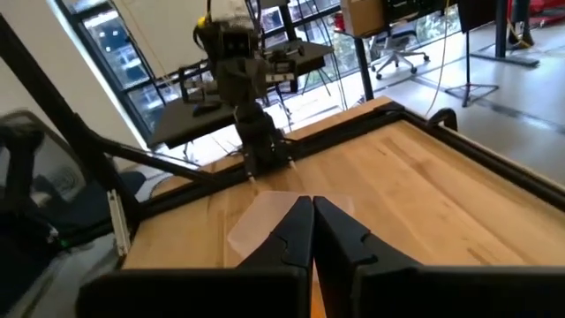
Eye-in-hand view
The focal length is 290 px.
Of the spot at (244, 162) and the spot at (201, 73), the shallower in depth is the spot at (201, 73).
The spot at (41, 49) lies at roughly 274.9 centimetres from the camera.
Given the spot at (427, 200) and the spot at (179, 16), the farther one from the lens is the spot at (179, 16).
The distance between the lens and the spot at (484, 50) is 310.0 centimetres.
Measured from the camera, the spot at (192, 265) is 53.0 centimetres away.
